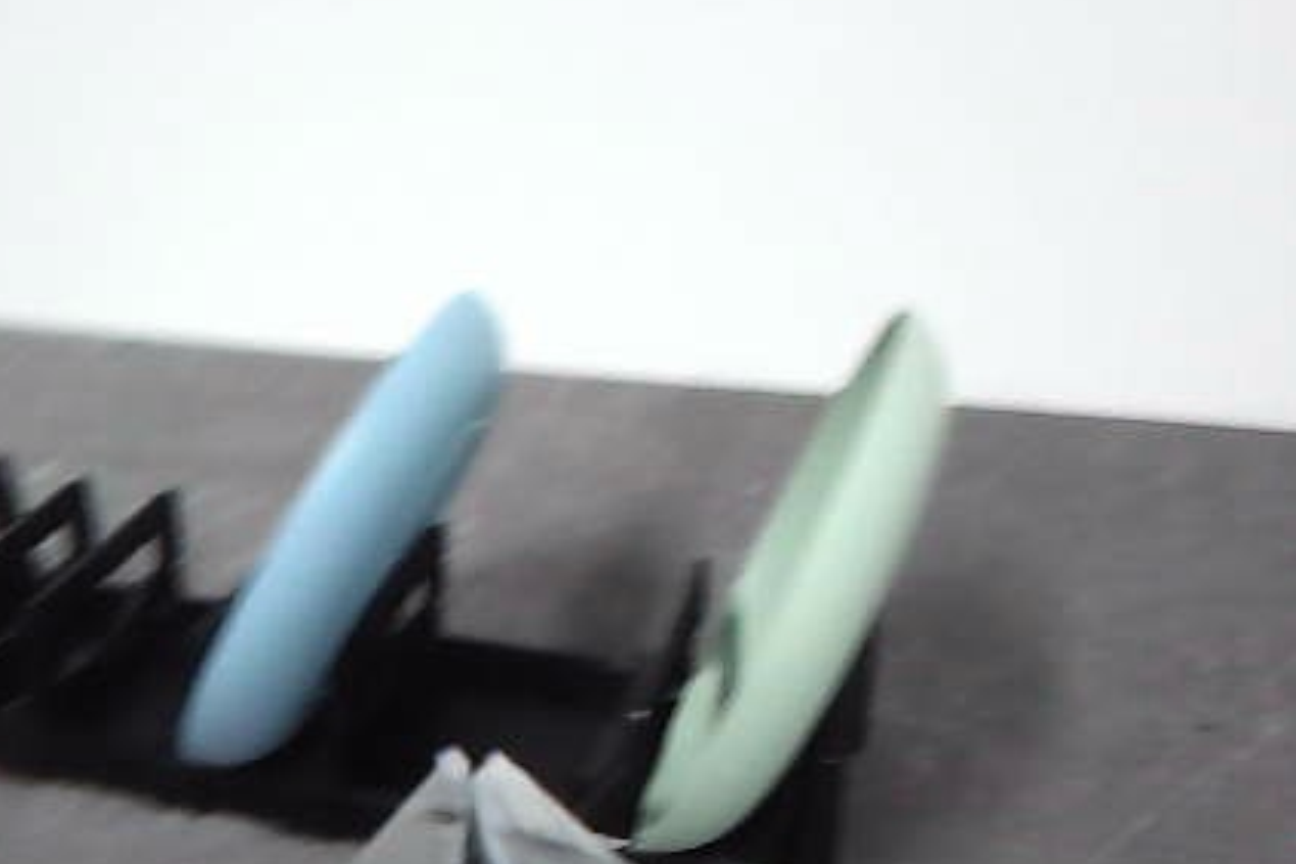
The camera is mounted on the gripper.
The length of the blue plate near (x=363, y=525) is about 185 mm.
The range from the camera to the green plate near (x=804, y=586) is 382 mm.
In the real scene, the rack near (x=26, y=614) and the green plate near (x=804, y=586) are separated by 292 mm, point to point.
